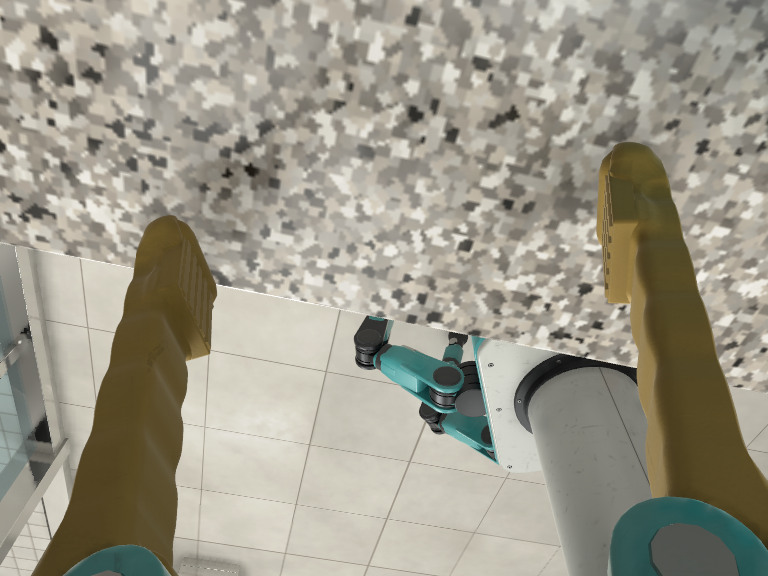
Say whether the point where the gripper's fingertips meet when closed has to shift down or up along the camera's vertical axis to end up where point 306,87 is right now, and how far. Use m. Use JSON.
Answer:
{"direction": "up", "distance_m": 0.042}

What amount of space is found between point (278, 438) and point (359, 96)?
59.58 inches

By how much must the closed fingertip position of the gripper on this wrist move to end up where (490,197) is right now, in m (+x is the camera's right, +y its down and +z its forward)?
(0.034, -0.011, 0.013)

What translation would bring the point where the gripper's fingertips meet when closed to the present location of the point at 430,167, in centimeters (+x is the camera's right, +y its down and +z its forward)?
(1.2, -2.0, 0.7)

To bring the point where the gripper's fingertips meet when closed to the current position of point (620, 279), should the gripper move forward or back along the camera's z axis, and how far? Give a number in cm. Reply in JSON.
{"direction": "back", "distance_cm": 3.6}

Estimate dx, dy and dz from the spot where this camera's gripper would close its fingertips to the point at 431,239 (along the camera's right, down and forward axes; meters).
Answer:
(0.014, 0.003, 0.023)

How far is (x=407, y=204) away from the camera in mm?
191

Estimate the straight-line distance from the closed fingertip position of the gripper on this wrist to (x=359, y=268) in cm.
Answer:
3.6

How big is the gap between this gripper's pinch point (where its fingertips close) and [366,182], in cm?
2.1

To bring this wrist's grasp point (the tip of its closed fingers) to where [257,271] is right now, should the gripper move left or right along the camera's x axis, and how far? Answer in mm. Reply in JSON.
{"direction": "left", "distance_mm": 51}

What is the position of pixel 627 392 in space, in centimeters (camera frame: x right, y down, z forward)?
(34.2, 14.7, 76.7)

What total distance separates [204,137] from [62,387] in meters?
1.563

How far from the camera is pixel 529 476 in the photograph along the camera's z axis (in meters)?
1.636

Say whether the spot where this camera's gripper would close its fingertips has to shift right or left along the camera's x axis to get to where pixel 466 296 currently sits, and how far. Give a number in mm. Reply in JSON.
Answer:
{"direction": "right", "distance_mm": 29}

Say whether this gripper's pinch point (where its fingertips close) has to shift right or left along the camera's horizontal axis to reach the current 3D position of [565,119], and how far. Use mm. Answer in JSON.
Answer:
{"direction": "right", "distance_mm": 54}

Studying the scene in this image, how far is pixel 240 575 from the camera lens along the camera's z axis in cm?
201.4

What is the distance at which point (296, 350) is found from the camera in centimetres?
137.6

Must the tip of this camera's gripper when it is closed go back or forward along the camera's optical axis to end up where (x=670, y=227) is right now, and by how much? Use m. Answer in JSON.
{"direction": "back", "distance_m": 0.048}

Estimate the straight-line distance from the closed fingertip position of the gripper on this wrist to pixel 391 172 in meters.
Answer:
0.021

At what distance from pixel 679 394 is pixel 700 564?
0.100 feet
